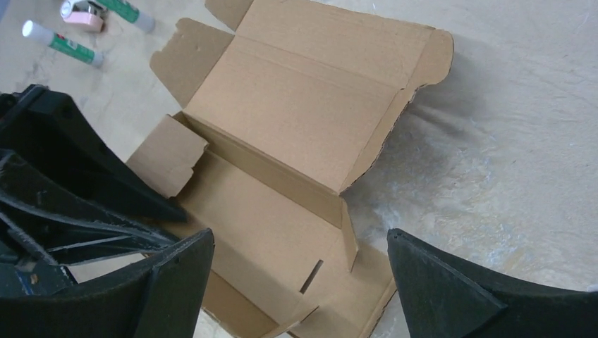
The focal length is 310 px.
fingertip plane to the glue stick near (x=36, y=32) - 27.9 centimetres.
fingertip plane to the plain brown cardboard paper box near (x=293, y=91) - 11.8 centimetres.
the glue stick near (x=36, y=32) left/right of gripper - Left.
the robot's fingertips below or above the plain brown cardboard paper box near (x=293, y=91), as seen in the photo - Below.
